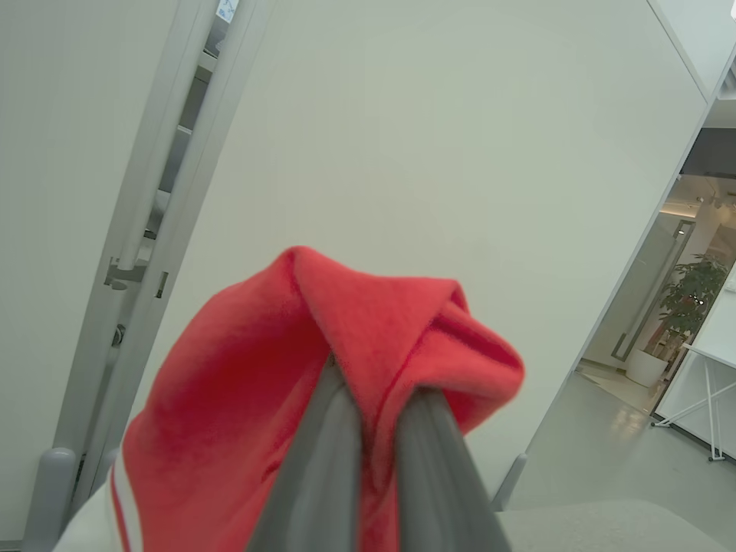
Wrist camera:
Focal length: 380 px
The spot at pixel <22, 120> is at a depth of 33.9 cm.
In this image, the depth of the spot at pixel <515, 159> is roughly 60.6 cm.
The range from the camera to the spot at pixel <542, 247> is 71.5 cm.
Along the camera's viewing axis, the spot at pixel <620, 343> is 398.2 cm out.
In camera coordinates, the spot at pixel <529, 133> has a depth of 59.8 cm.
